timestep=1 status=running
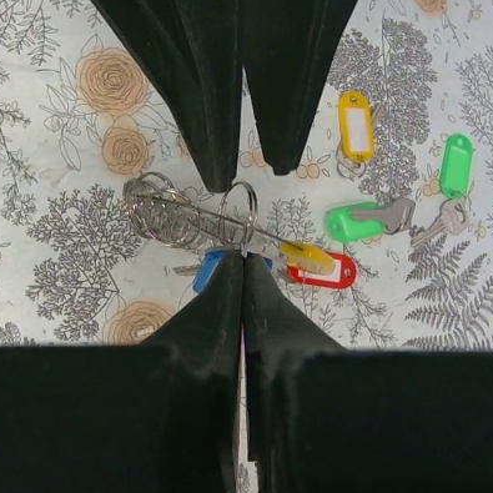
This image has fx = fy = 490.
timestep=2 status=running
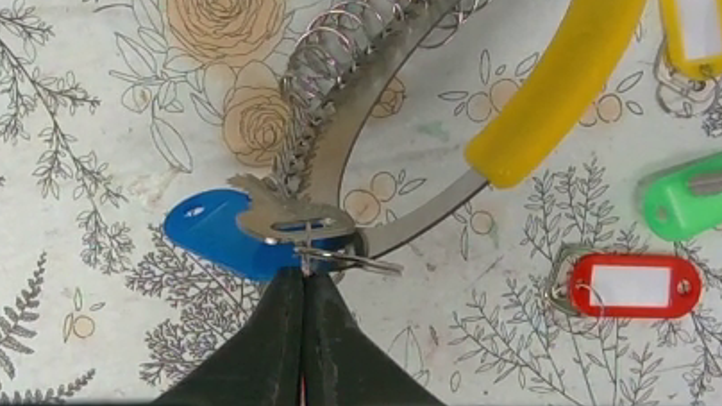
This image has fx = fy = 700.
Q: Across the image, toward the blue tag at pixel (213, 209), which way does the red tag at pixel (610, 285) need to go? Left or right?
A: left
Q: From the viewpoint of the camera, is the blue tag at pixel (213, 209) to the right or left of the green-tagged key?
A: left
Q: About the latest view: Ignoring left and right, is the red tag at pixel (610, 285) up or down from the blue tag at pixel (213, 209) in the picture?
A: down
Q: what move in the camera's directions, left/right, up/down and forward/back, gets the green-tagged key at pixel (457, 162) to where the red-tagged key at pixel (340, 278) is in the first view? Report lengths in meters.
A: left 0.091 meters; down 0.077 meters; back 0.035 meters
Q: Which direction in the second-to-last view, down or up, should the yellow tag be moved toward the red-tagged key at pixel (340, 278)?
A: down
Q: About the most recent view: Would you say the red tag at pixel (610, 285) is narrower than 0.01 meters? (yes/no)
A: no
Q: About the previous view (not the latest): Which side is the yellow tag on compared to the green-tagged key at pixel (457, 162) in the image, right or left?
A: left
